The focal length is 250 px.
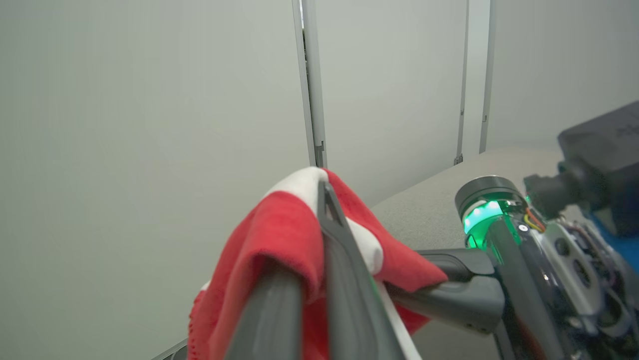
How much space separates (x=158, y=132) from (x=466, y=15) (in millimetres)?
1499

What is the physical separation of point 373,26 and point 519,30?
736 mm

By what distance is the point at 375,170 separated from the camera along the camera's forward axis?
1019mm

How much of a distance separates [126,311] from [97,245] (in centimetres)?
17.7

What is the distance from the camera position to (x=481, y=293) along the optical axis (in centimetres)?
10.9

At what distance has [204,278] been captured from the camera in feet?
2.10

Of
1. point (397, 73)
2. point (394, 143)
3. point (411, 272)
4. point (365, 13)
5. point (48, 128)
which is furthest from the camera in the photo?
point (394, 143)

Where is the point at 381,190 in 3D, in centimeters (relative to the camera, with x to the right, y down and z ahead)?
(27.2, 7.9, 107.8)

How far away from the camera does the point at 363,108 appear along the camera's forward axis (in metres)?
0.90

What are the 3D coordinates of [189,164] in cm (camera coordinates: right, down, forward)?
(-30.5, -1.9, 56.7)

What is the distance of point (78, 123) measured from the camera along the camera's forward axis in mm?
430

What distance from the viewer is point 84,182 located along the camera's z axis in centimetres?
44.9

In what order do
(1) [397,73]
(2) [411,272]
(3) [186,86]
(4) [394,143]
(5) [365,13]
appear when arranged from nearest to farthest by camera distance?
(2) [411,272]
(3) [186,86]
(5) [365,13]
(1) [397,73]
(4) [394,143]

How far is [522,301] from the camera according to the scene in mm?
103

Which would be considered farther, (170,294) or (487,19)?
(487,19)

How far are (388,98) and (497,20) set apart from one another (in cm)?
71.0

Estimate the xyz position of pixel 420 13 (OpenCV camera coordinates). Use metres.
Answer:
(0.413, -0.656, 0.985)

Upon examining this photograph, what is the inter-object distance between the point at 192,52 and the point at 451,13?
1190mm

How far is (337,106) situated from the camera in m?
0.82

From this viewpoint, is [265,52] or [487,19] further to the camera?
[487,19]

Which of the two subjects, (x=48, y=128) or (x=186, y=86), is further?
(x=186, y=86)

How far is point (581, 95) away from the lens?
91.2cm

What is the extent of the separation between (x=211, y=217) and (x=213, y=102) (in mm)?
287
